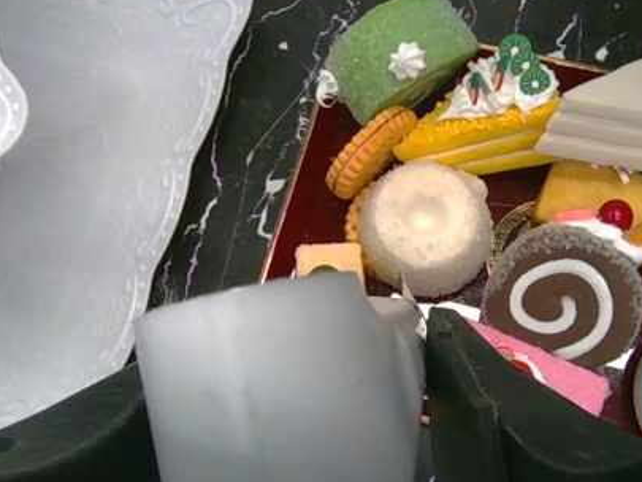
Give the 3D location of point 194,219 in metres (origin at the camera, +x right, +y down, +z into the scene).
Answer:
(-0.061, -0.010, 0.340)

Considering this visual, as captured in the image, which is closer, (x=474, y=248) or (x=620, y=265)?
(x=620, y=265)

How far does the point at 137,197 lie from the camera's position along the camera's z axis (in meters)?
0.340

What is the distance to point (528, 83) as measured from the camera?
10.55 inches

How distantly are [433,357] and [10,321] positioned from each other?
0.278 m

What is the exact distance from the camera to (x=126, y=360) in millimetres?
311

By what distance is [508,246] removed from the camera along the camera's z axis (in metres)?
0.296

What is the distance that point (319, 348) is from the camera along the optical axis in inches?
3.69

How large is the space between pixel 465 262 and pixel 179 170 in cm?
14.1

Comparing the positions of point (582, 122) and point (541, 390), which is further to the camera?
point (582, 122)

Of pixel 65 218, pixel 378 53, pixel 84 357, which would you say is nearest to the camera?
pixel 378 53

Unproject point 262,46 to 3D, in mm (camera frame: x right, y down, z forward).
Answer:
(-29, -99, 353)

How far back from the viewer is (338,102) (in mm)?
316

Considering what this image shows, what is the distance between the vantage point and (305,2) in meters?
0.354

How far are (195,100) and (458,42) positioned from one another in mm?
130

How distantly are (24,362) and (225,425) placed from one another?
0.912 ft

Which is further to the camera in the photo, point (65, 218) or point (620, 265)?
point (65, 218)

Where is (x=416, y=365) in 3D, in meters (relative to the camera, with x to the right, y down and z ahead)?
(0.016, 0.021, 0.117)

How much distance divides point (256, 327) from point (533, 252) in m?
0.190

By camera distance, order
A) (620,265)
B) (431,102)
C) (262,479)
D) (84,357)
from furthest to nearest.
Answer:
1. (84,357)
2. (431,102)
3. (620,265)
4. (262,479)

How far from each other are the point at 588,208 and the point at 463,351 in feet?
0.572

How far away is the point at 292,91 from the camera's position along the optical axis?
1.129ft

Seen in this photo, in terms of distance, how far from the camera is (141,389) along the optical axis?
9.8 centimetres
